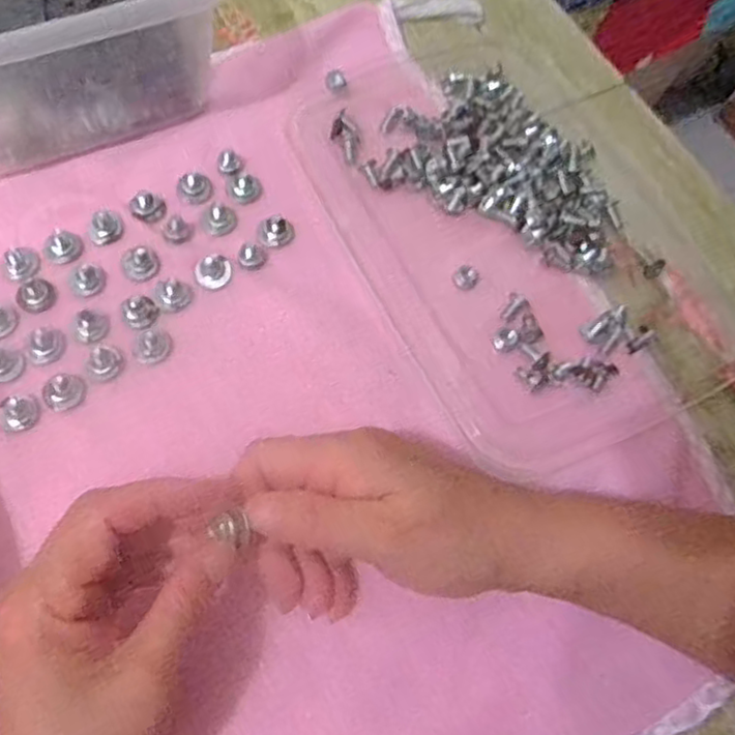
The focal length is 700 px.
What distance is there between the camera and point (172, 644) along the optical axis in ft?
0.745

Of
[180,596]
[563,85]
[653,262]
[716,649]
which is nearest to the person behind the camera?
[180,596]

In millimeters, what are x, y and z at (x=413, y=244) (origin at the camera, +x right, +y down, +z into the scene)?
(20, -63, 364)

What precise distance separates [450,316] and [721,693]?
19.1 cm

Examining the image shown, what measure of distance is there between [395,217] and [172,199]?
0.117 m

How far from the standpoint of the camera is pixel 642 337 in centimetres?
36.3

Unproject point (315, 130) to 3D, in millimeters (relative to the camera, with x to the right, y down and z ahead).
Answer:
(-31, -130, 384)

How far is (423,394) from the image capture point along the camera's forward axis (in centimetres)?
33.4

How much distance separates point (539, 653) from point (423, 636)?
0.046 meters

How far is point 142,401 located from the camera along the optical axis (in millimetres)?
313

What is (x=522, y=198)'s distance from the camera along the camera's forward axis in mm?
378

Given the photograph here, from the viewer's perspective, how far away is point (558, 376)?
346 mm

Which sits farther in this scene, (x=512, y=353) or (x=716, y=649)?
(x=512, y=353)

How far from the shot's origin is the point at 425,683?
28.6 centimetres

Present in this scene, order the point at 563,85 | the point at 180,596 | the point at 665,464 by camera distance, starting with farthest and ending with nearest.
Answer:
the point at 563,85 > the point at 665,464 > the point at 180,596

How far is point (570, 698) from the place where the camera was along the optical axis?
0.954ft

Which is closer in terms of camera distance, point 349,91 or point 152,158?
point 152,158

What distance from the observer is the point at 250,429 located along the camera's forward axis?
1.041 ft

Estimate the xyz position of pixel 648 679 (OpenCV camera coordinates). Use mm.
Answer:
(109, 125, 301)

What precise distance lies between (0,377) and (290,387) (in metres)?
0.135

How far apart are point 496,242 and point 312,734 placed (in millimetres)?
245

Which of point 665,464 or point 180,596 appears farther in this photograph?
point 665,464

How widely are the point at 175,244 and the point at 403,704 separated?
9.18 inches
